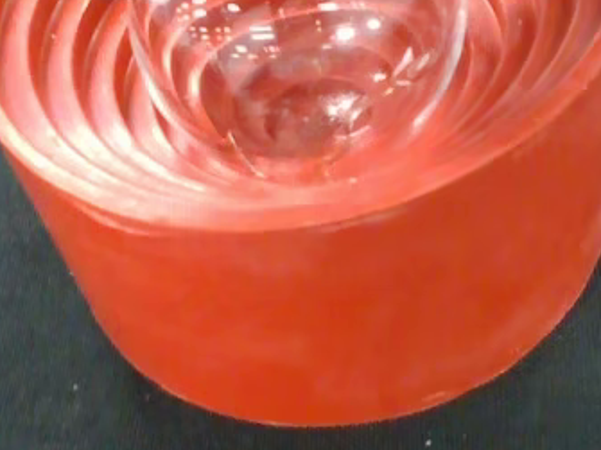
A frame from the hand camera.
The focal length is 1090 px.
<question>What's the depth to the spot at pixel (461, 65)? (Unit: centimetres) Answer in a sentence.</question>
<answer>Along the camera's viewing axis, the spot at pixel (461, 65) is 16.1 cm out.</answer>
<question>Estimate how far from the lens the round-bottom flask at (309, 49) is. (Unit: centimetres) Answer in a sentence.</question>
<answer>In this image, the depth of the round-bottom flask at (309, 49) is roughly 15.6 cm.</answer>
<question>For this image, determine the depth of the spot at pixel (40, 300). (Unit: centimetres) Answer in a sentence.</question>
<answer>Seen from the camera, the spot at pixel (40, 300) lies at a depth of 18.7 cm.</answer>
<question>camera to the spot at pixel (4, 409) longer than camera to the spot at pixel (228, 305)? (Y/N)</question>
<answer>Y</answer>
